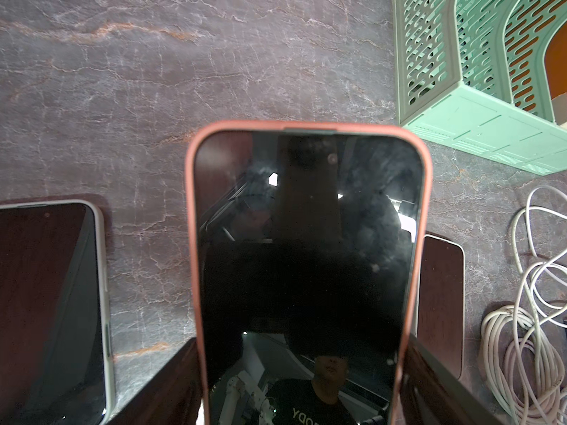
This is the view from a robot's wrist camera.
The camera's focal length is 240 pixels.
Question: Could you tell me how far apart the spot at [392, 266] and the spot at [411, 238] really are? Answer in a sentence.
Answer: Measured in 3D, the distance from the spot at [392, 266] to the spot at [411, 238] is 1.1 centimetres.

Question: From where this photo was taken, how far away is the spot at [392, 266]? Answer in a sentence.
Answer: The range from the camera to the spot at [392, 266] is 7.8 centimetres.

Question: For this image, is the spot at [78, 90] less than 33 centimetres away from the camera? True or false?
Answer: True

